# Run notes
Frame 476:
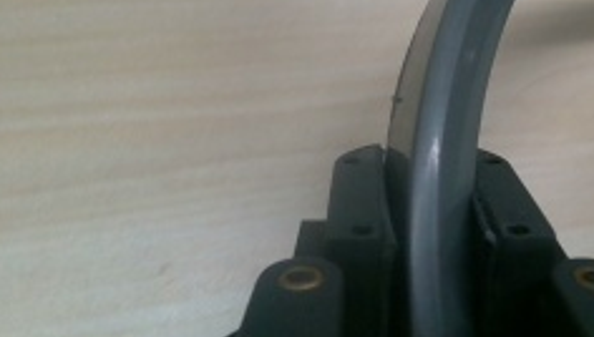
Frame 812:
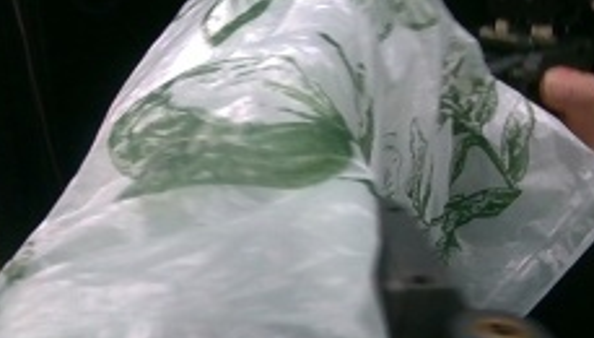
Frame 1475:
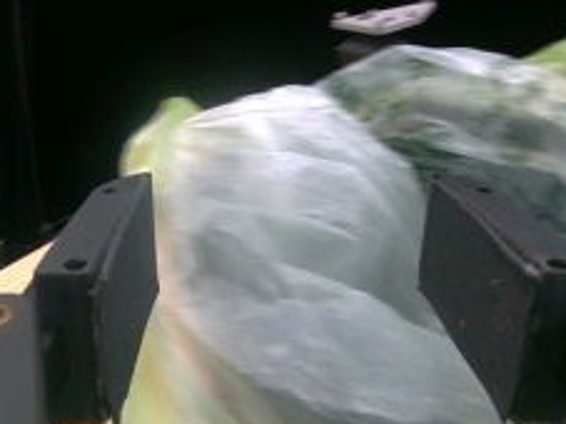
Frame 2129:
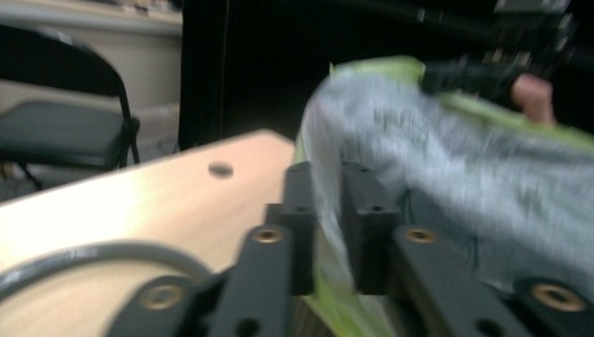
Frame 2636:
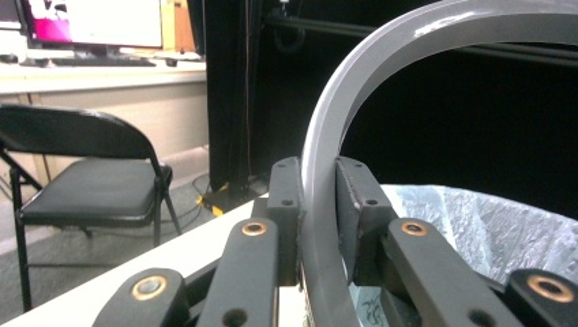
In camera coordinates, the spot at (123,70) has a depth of 137.7 cm.
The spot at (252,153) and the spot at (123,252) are 83.9 cm apart.
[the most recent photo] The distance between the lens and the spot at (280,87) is 159.8 cm.
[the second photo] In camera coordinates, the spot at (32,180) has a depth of 155.9 cm.
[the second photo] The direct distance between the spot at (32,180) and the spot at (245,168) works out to 164.3 cm.
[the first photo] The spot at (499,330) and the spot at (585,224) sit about 9.7 cm from each other.
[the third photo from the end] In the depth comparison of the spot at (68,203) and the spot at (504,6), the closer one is the spot at (504,6).
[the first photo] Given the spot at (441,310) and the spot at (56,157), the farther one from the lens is the spot at (56,157).
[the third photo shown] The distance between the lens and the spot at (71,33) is 153.6 cm.
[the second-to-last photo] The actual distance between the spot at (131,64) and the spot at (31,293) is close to 148.4 cm.
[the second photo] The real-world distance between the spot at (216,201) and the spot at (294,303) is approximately 2.3 cm.
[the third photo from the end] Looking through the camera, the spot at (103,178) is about 168.7 cm away.
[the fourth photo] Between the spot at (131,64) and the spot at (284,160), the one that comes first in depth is the spot at (284,160).
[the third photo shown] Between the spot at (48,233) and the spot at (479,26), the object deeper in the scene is the spot at (48,233).
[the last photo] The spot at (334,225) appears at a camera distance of 9.1 cm.
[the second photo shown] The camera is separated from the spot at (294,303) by 7.9 cm.
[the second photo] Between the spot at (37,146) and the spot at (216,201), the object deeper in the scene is the spot at (37,146).
